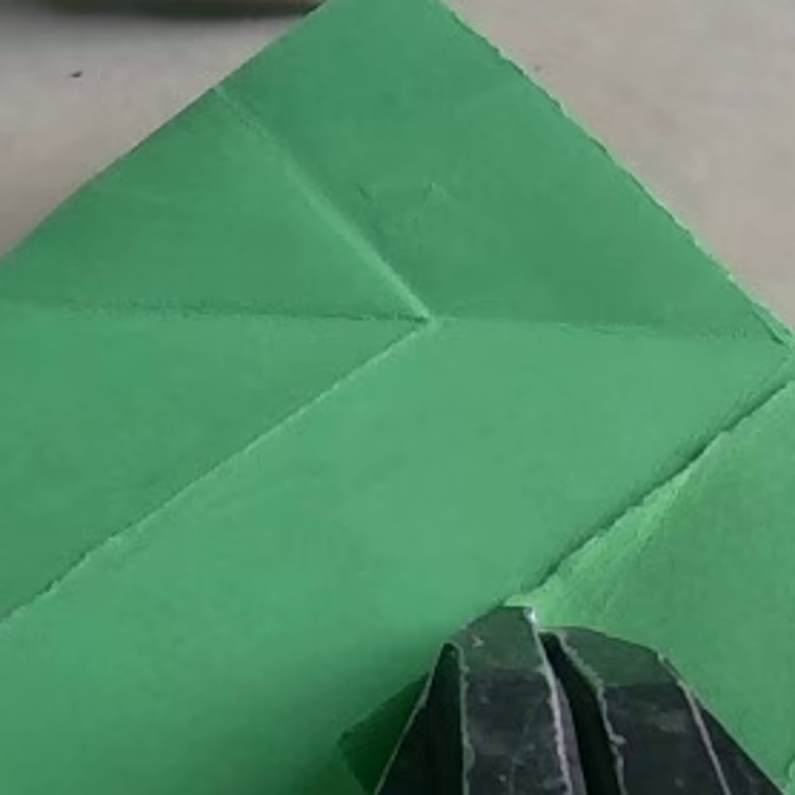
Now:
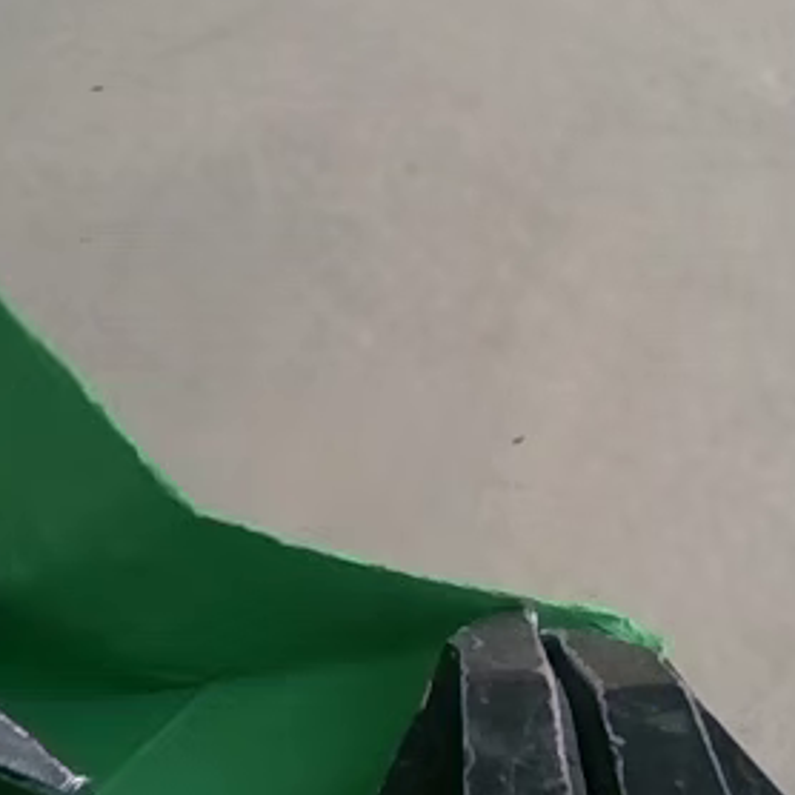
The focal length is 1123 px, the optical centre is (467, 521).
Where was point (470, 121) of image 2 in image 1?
[595, 28]
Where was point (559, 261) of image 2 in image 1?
[682, 162]
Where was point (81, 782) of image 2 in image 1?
moved
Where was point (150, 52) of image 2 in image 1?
out of view
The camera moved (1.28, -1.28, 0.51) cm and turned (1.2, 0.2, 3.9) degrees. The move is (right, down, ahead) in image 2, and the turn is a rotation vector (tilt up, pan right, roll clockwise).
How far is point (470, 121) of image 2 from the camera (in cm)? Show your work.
Same point in image 1: (595, 28)
Lens distortion: small
With the camera's turn undone = (595, 28) rotated by (-1.2, -0.2, -3.9) degrees = (557, 49)
Parallax in x = 557 - 470 = 87 px
Pixels from centre = 557 - 467 = 90 px
Depth = (focal length · move right - pixels from centre · move ahead) / parallax = (1123 · 1.28 - 90 · 0.51) / 87 = (1437.44 - 45.9) / 87 = 1391.54 / 87 = 16.0 cm
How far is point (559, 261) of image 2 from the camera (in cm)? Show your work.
Same point in image 1: (682, 162)
Lens distortion: small
With the camera's turn undone = (682, 162) rotated by (-1.2, -0.2, -3.9) degrees = (653, 174)
Parallax in x = 653 - 559 = 94 px
Pixels from centre = 653 - 467 = 186 px
Depth = (focal length · move right - pixels from centre · move ahead) / parallax = (1123 · 1.28 - 186 · 0.51) / 94 = (1437.44 - 94.86) / 94 = 1342.58 / 94 = 14.3 cm
